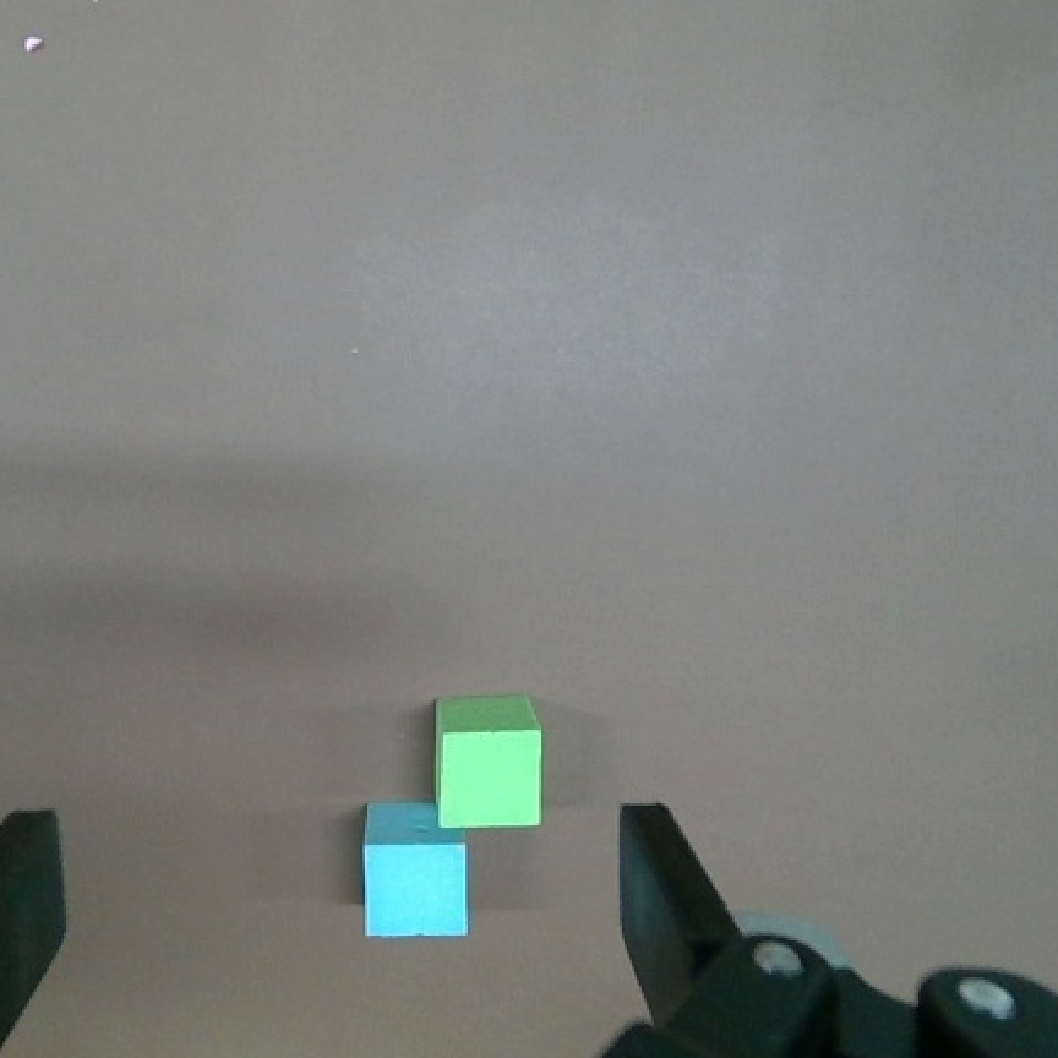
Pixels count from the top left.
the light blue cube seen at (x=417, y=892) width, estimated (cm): 6.0
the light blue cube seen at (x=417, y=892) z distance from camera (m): 0.567
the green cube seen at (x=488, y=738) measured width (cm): 6.1
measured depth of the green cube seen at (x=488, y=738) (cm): 55.6
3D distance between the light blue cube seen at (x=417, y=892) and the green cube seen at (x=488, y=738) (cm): 10.5
